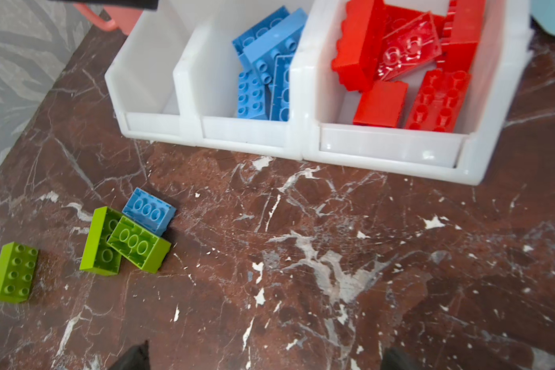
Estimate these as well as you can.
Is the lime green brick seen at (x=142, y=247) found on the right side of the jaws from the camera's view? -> No.
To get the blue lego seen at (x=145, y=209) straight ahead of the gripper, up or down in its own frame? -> down
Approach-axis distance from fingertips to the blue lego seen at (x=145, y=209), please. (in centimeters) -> 20.5
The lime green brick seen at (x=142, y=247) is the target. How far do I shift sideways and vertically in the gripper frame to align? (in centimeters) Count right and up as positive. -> (-11.6, -6.9)
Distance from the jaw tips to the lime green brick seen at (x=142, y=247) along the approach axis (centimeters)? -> 16.3
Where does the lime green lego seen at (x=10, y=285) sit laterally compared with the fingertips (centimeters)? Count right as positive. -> -29.3
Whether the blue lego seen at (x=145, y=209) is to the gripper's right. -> No.
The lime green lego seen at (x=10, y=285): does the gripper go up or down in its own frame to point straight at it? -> down
